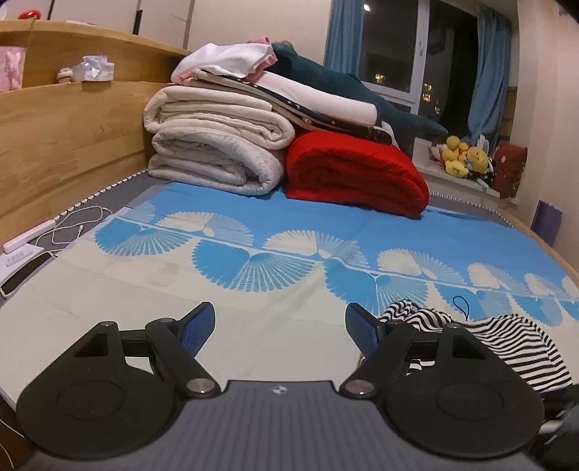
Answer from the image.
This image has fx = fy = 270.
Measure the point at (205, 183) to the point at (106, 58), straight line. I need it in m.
About 0.650 m.
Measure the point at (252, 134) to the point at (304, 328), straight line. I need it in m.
About 0.766 m.
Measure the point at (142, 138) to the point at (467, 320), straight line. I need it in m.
About 1.317 m.
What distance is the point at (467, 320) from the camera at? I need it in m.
About 0.483 m.
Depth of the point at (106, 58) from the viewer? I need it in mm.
About 628 mm.
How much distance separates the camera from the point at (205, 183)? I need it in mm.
About 997 mm.
